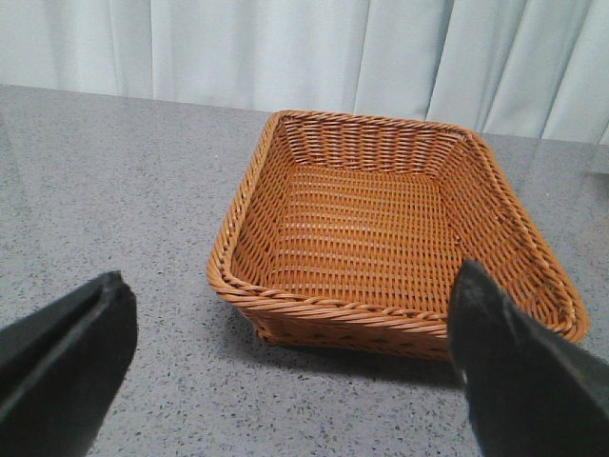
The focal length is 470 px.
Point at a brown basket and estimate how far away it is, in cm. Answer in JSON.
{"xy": [358, 213], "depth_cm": 47.7}
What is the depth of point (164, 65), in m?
0.71
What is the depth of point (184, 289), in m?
0.37
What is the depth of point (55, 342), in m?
0.07
